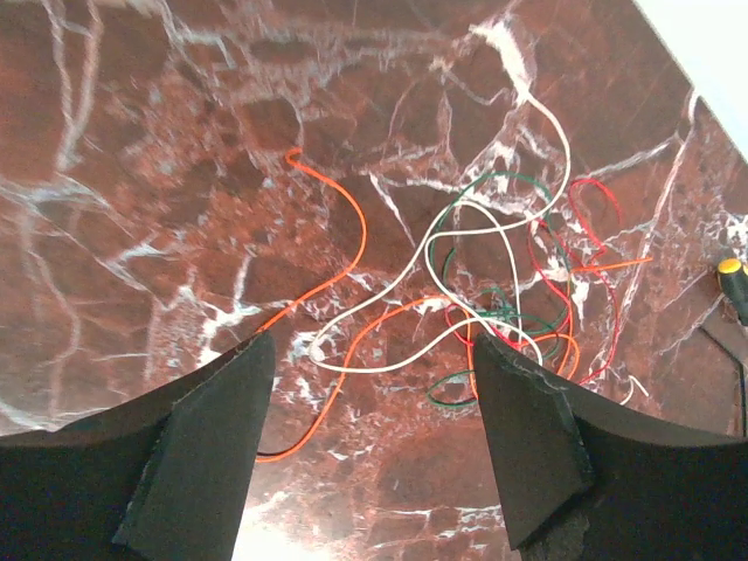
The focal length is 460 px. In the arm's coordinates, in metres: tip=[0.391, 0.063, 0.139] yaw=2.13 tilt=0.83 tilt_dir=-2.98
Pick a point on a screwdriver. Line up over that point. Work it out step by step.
Screwdriver: pixel (731, 271)
Where the gripper would land: (276, 284)
Error right in the image ≈ 0.411 m
Error up in the image ≈ -0.008 m, ignoring height (the point only appears above the landing spot because of the viewpoint)
Image right, in the arm's axes = (cos(yaw), sin(yaw)) = (cos(2.13), sin(2.13)) = (-0.531, 0.848)
Image up, in the arm's axes = (-sin(yaw), cos(yaw)) = (-0.848, -0.531)
Move = error right × image right + error up × image up = 0.411 × (-0.531, 0.848) + (-0.008) × (-0.848, -0.531) = (-0.211, 0.353) m
Goal = tip + move = (0.391, 0.063) + (-0.211, 0.353) = (0.180, 0.416) m
Length of the move = √((-0.211)² + 0.353²) = 0.411 m
Already lined up (within 0.02 m)? 0.411 ≥ 0.02, so no
